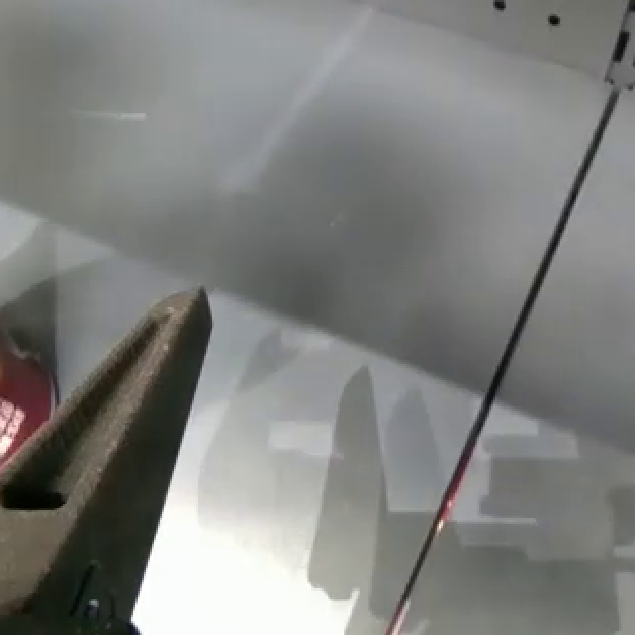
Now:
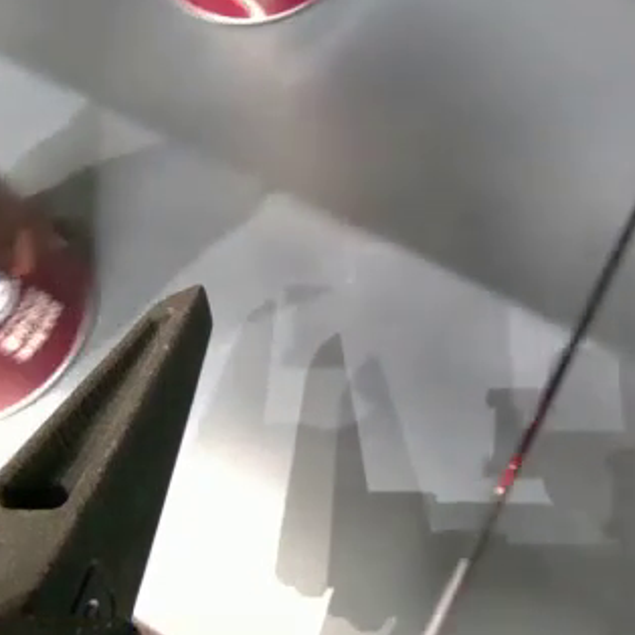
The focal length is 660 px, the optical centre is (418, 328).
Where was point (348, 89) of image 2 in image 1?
[276, 195]
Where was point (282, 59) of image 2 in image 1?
[216, 172]
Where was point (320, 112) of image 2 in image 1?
[252, 217]
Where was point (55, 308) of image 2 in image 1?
[19, 414]
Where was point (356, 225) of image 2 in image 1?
[289, 316]
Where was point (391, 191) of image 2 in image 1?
[318, 283]
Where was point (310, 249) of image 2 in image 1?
[248, 341]
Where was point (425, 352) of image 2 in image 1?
[355, 426]
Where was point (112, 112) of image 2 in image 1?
[63, 229]
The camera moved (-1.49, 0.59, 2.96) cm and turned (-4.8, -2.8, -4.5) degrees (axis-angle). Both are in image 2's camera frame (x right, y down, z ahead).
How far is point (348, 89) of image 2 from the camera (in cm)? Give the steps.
In image 1: (276, 195)
Lens distortion: small
Corrected for the turn = (276, 195) rotated by (4.8, 2.8, 4.5) degrees = (320, 128)
Shift in y = 128 − 89 = 39 px
Pixels from centre = 128 − 328 = -200 px
Depth = (focal length × move down − pixels from centre × move ahead) / shift = (660 × 0.59 − (-200) × 2.96) / 39 = (389.4 − (-592)) / 39 = 981.4 / 39 = 25.2 cm
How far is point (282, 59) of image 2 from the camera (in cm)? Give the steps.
In image 1: (216, 172)
Lens distortion: small
Corrected for the turn = (216, 172) rotated by (4.8, 2.8, 4.5) degrees = (261, 100)
Shift in y = 100 − 59 = 41 px
Pixels from centre = 100 − 328 = -228 px
Depth = (focal length × move down − pixels from centre × move ahead) / shift = (660 × 0.59 − (-228) × 2.96) / 41 = (389.4 − (-674.88)) / 41 = 1064.28 / 41 = 26.0 cm
